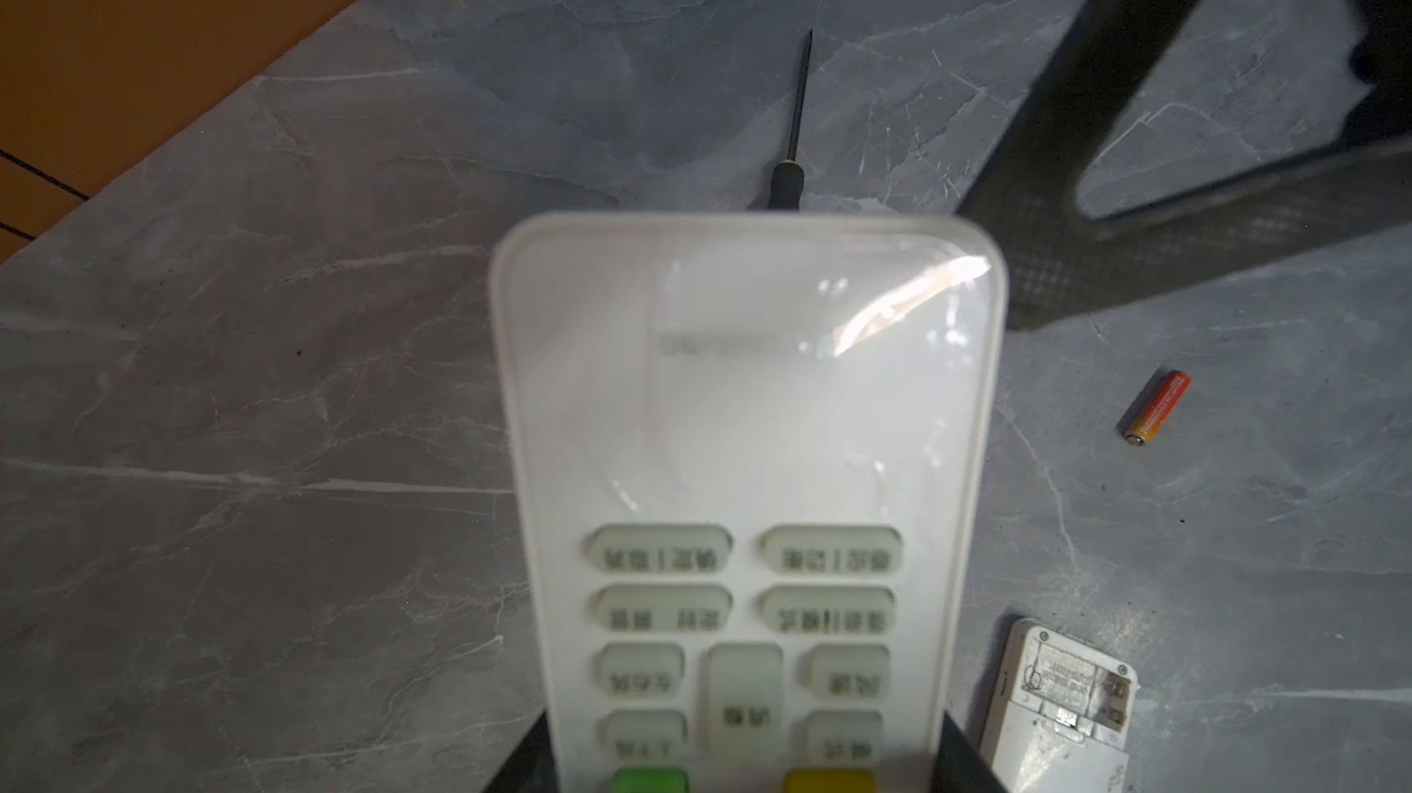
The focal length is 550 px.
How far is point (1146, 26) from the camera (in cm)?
6.4
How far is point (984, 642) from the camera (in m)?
0.266
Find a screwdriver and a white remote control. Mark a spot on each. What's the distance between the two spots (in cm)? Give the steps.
Screwdriver: at (784, 176), depth ≈ 30.3 cm
White remote control: at (751, 367), depth ≈ 5.8 cm
Offset in the image plane ≈ 11.8 cm
Depth offset = 30.3 - 5.8 = 24.5 cm
Distance = √(offset in the image plane² + depth offset²) = √(11.8² + 24.5²) = 27.2 cm
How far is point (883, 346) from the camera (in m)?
0.058
